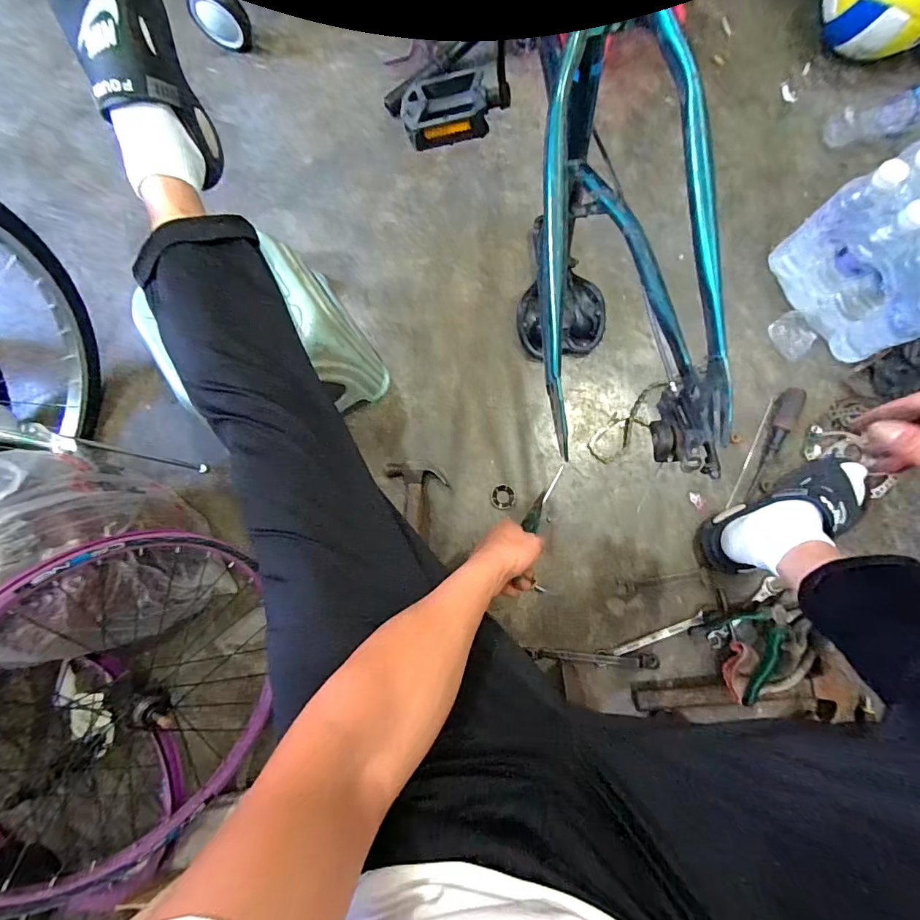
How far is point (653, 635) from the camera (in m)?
0.73
